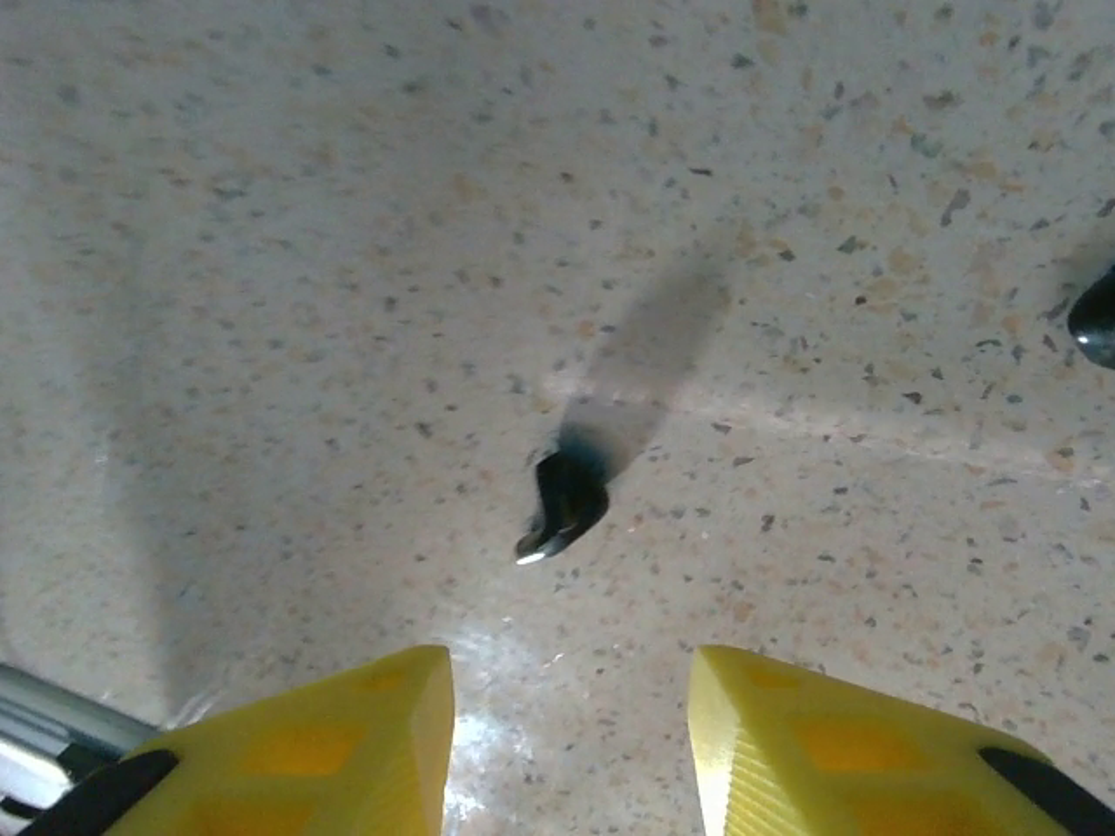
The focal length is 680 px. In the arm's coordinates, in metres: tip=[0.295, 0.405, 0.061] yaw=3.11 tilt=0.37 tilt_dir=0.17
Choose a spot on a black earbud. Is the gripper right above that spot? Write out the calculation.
Black earbud: at (567, 502)
Going straight down, the gripper lands at: (658, 481)
Gap right in the picture ≈ -0.016 m
Gap up in the picture ≈ -0.004 m
Picture right, in the arm's axes = (cos(yaw), sin(yaw)) = (cos(3.11), sin(3.11)) = (-1.000, 0.032)
Picture up, in the arm's axes = (-sin(yaw), cos(yaw)) = (-0.032, -1.000)
Move = gap right × picture right + gap up × picture up = -0.016 × (-1.000, 0.032) + (-0.004) × (-0.032, -1.000) = (0.016, 0.003) m
Target = tip + move = (0.295, 0.405) + (0.016, 0.003) = (0.311, 0.408) m
Distance to move = √(0.016² + 0.003²) = 0.016 m
Lined up (within 0.02 m)? 0.016 < 0.02, so yes
